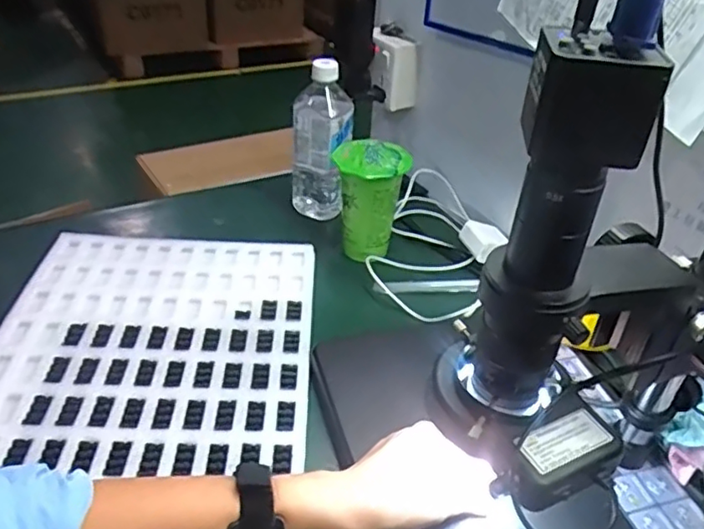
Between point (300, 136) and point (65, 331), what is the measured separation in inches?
13.49

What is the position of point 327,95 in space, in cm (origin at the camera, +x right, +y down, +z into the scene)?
(-2.9, -20.1, 72.9)

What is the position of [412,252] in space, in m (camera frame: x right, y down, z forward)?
(0.076, -0.015, 0.769)

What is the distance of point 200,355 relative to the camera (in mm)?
581

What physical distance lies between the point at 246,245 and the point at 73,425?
0.29 metres

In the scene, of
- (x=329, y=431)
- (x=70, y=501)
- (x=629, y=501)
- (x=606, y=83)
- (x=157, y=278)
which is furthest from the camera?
(x=157, y=278)

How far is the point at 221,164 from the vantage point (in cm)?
121.0

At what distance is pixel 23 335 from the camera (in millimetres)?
587

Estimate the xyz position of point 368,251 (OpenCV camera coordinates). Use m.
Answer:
(0.019, -0.015, 0.724)

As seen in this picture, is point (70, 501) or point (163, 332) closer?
point (70, 501)

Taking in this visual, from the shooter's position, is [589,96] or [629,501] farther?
[629,501]

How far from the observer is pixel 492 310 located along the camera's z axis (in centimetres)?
35.3

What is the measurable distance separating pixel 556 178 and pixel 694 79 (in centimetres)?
26.6

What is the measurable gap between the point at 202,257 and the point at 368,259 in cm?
19.1

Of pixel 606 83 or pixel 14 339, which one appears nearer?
pixel 606 83

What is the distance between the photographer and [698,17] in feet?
1.54

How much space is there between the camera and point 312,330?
625mm

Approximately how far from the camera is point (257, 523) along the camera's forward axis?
1.218 feet

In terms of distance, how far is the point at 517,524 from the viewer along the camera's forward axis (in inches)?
17.66

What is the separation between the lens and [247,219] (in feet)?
2.65

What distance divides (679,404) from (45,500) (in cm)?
45.0

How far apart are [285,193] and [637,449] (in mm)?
542

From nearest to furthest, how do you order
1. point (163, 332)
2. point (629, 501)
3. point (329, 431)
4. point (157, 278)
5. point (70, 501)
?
point (70, 501) < point (629, 501) < point (329, 431) < point (163, 332) < point (157, 278)
